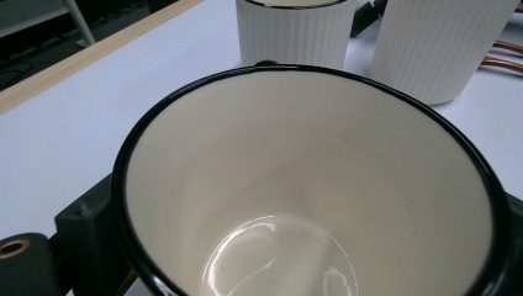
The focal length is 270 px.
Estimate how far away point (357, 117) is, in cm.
10.1
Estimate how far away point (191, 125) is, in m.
0.09
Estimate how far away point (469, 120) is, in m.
0.23
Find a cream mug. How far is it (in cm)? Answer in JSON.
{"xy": [292, 31], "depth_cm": 17.0}
